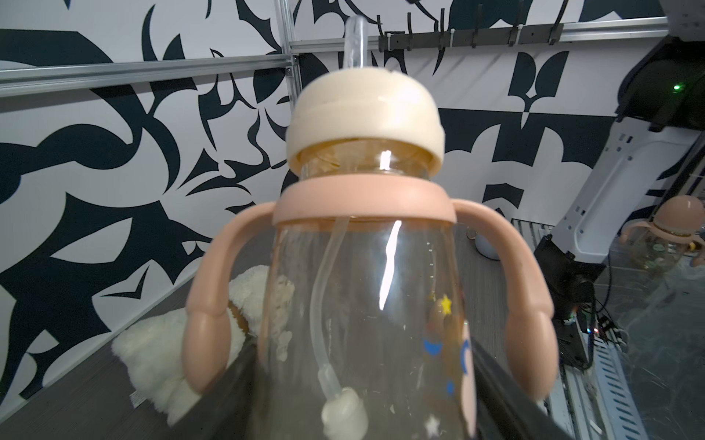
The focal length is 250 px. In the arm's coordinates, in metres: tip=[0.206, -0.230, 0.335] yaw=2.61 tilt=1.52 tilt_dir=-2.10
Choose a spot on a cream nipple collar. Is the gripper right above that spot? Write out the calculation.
Cream nipple collar: at (364, 114)
Where the gripper would land: (359, 351)
Gap right in the image ~ 0.005 m
Gap up in the image ~ 0.012 m
Image right, in the arm's axes = (cos(yaw), sin(yaw)) = (cos(2.61), sin(2.61)) = (-0.862, 0.507)
Image up, in the arm's axes = (-sin(yaw), cos(yaw)) = (-0.507, -0.862)
Move = gap right * image right + gap up * image up = 0.005 * (-0.862, 0.507) + 0.012 * (-0.507, -0.862) = (-0.010, -0.008) m
Target = tip + move = (0.206, -0.230) + (-0.010, -0.008) = (0.196, -0.238) m
Distance to move = sqrt((-0.010)**2 + (-0.008)**2) = 0.013 m
Lined up (within 0.02 m)? 0.013 < 0.02, so yes
